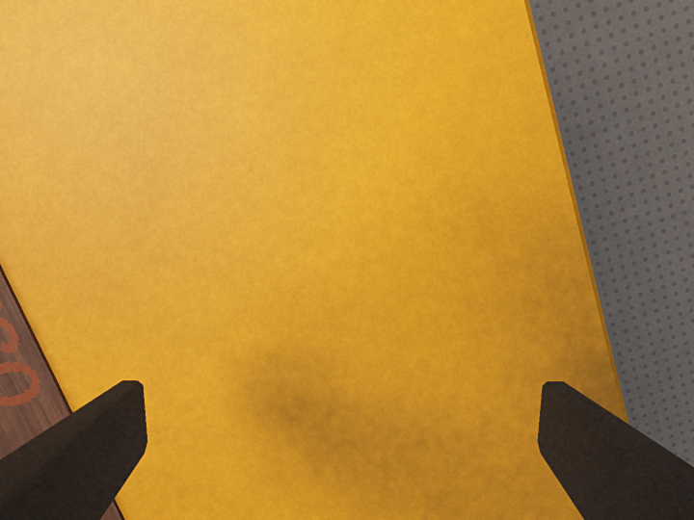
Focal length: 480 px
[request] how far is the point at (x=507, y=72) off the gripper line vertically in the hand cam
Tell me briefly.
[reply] Moving 7.7 centimetres up aligns it.
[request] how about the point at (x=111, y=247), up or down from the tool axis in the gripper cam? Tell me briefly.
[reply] In the picture, up.
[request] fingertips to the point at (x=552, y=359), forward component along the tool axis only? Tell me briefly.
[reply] About 3.3 centimetres, forward only.
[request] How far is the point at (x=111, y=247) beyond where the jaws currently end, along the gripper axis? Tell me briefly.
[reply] That'd be 3.3 centimetres.
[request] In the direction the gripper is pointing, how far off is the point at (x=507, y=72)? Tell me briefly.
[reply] 3.0 centimetres along the approach axis.
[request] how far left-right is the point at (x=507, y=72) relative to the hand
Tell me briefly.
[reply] Around 4.2 centimetres right.
